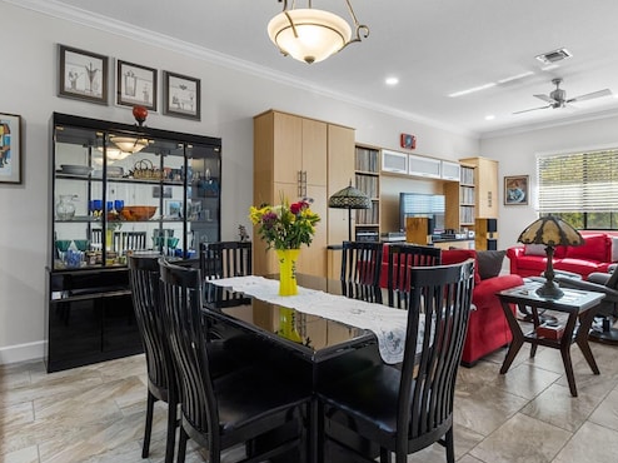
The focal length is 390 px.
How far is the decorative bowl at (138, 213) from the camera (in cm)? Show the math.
Opposite edges: (120, 213), (155, 213)
Physical size ~ 32.0 cm
Size in pixels = 155 - 120 = 35 px
Depth = focal length * physical size / size in pixels = 390 * 32.0 / 35 = 356.6 cm
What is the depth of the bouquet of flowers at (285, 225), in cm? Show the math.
Opposite edges: (249, 218), (321, 218)
Physical size ~ 38.2 cm
Size in pixels = 321 - 249 = 72 px
Depth = focal length * physical size / size in pixels = 390 * 38.2 / 72 = 206.9 cm
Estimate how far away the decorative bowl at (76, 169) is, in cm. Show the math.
Opposite edges: (60, 168), (92, 171)
Physical size ~ 25.8 cm
Size in pixels = sqrt((92 - 60)**2 + (171 - 168)**2) = 32 px
Depth = focal length * physical size / size in pixels = 390 * 25.8 / 32 = 314.4 cm
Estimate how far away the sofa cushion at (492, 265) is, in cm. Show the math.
Opposite edges: (475, 253), (506, 253)
Physical size ~ 24.5 cm
Size in pixels = 506 - 475 = 31 px
Depth = focal length * physical size / size in pixels = 390 * 24.5 / 31 = 308.2 cm
